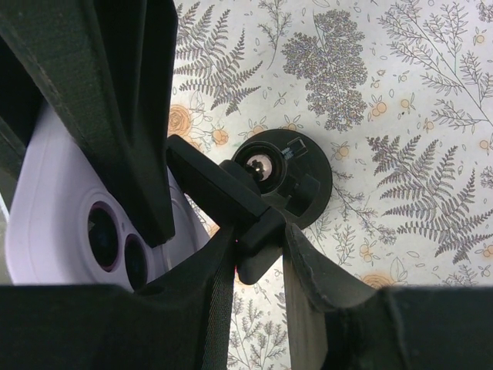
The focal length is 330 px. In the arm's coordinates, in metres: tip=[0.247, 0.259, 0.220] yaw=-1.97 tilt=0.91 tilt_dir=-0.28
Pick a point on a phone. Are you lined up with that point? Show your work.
Phone: at (74, 242)
Going straight down, the gripper lands at: (260, 229)
Offset right in the image: about -0.023 m
Offset up in the image: about 0.006 m (measured in the arm's xy plane; from this camera angle, the point appears below the landing spot)
Image right, in the arm's axes = (cos(yaw), sin(yaw)) = (cos(-1.97), sin(-1.97)) = (-0.389, -0.921)
Image up, in the arm's axes = (-sin(yaw), cos(yaw)) = (0.921, -0.389)
Move = offset right * image right + offset up * image up = -0.023 * (-0.389, -0.921) + 0.006 * (0.921, -0.389) = (0.014, 0.019) m
Target = tip + move = (0.247, 0.259) + (0.014, 0.019) = (0.261, 0.278) m
Length of the move = sqrt(0.014^2 + 0.019^2) = 0.024 m
Lined up (within 0.02 m)? 0.024 >= 0.02, so no
